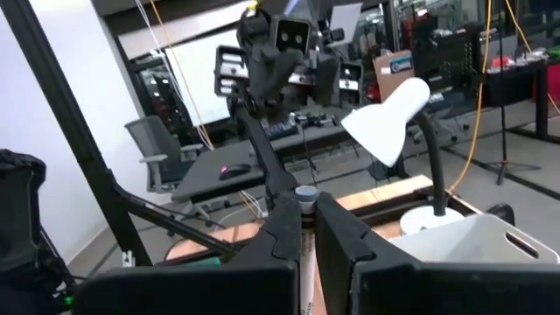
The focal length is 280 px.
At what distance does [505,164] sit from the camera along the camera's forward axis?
2.291 metres

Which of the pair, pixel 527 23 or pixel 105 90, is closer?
pixel 105 90

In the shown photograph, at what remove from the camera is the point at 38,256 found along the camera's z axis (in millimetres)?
637

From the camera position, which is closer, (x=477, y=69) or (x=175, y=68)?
(x=477, y=69)

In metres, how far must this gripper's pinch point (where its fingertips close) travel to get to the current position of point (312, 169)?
3.305

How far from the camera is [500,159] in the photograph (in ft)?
8.001

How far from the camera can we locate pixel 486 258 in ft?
1.579

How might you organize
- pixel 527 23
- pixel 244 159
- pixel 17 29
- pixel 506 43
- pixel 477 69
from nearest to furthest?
1. pixel 17 29
2. pixel 244 159
3. pixel 477 69
4. pixel 506 43
5. pixel 527 23

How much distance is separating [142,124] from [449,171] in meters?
2.913

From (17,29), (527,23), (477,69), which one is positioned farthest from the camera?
(527,23)

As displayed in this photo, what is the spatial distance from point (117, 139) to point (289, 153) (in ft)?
8.979

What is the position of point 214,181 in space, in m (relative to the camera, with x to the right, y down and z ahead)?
(-0.270, 0.093, 1.084)

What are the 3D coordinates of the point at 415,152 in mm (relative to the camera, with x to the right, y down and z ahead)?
(1416, -49, 3090)

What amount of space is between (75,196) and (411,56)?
3.263 m

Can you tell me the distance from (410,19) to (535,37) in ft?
4.933

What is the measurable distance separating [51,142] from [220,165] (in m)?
2.252

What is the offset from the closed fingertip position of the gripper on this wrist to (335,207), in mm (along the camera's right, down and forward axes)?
(5, -3, -20)

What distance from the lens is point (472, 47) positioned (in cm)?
202.8

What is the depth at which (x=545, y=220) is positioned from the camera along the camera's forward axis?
168.4 centimetres

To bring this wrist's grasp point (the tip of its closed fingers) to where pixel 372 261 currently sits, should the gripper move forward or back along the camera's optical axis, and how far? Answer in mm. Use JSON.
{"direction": "back", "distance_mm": 50}

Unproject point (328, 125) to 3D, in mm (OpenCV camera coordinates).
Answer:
(164, -120, 1081)

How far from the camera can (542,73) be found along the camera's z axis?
2.481 meters

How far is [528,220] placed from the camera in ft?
5.630

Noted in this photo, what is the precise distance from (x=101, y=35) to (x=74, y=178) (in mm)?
1585

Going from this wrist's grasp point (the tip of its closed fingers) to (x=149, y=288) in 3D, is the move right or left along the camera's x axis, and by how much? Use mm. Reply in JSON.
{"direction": "left", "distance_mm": 27}

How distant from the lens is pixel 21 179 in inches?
25.23

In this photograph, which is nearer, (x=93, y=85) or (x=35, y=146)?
(x=35, y=146)
